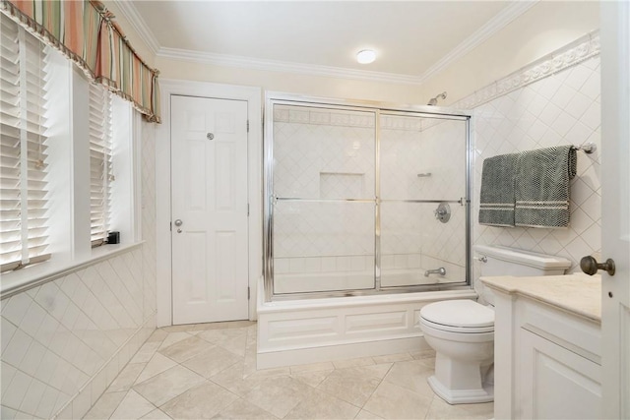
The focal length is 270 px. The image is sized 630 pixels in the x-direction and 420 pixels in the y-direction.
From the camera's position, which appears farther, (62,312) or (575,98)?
(575,98)

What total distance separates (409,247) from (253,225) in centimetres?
148

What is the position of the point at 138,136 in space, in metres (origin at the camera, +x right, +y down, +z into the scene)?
(-1.34, -0.56, 2.05)

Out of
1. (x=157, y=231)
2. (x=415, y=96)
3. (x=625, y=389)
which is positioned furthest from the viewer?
(x=415, y=96)

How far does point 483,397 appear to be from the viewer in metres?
1.52

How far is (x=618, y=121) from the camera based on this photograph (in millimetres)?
659

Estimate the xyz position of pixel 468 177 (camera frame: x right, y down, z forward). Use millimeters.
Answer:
(1300, -276, 2303)

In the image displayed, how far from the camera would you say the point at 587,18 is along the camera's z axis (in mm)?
1444

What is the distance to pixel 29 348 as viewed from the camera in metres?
1.07

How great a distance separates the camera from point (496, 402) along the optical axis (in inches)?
45.5

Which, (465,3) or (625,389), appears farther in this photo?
(465,3)

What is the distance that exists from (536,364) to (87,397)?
206 centimetres

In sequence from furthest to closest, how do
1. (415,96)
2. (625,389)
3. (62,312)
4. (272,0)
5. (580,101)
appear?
(415,96) → (272,0) → (580,101) → (62,312) → (625,389)

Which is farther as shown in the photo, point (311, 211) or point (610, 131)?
point (311, 211)

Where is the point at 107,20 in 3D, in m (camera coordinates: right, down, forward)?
(-1.14, -1.04, 1.49)

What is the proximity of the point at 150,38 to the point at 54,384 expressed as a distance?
237 centimetres

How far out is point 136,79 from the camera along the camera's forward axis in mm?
1872

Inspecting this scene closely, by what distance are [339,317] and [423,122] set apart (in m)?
1.80

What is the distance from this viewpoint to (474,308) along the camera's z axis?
169cm

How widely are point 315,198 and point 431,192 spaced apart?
1.07 meters

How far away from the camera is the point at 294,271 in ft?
7.22

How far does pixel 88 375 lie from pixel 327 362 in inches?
53.5

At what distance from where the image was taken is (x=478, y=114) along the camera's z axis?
2.19m
